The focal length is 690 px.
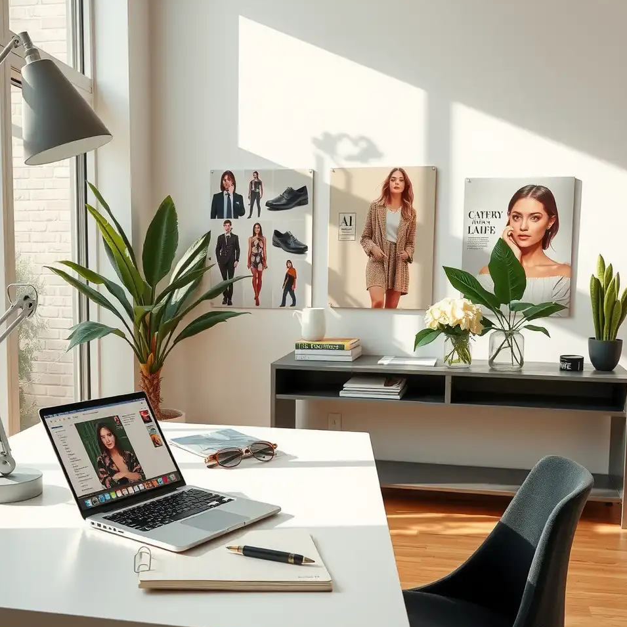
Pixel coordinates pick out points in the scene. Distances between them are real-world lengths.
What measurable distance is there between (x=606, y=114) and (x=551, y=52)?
44 centimetres

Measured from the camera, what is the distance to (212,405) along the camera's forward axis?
165 inches

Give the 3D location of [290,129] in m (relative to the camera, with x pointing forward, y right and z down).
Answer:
(4.01, -0.13, -1.07)

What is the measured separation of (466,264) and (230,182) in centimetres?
145

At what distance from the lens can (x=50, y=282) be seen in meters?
3.53

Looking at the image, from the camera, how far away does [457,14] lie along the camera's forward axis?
3784 mm

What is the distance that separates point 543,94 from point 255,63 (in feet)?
5.35

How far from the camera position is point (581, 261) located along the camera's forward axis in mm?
3744

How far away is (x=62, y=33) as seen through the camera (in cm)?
374

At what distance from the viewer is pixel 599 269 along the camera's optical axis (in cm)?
348

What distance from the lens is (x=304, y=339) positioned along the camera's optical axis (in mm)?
3837

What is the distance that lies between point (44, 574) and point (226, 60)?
3514 mm

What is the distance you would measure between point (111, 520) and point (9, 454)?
14.2 inches

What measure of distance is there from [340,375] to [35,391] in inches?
65.4

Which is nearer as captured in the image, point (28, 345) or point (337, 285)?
point (28, 345)

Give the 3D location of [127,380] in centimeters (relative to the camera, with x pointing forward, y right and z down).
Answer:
(398, -107, 39)

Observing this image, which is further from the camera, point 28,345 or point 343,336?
point 343,336

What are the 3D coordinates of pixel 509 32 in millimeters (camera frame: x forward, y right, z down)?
(3751, 1061, -1519)

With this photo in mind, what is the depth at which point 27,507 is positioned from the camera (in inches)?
56.5

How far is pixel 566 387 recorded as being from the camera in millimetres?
3784
